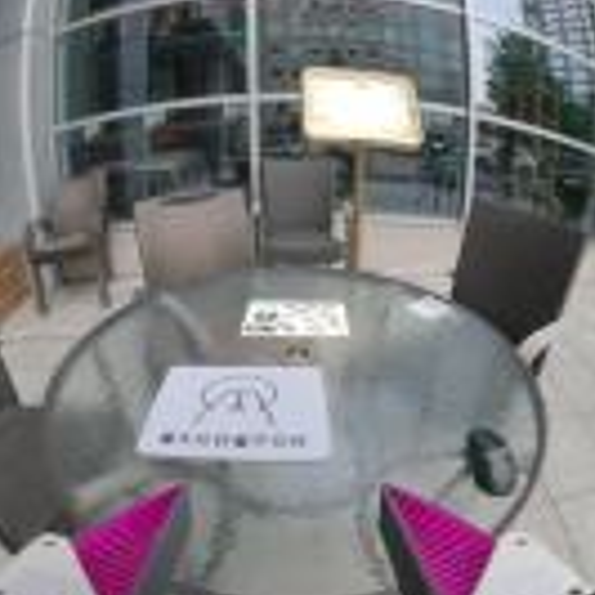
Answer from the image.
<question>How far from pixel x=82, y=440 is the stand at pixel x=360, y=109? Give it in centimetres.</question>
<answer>133</answer>
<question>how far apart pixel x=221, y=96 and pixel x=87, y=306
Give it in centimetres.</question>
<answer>198</answer>
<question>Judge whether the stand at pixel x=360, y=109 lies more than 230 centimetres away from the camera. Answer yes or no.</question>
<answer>No.</answer>
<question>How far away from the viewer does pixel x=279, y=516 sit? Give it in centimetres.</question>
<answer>40</answer>
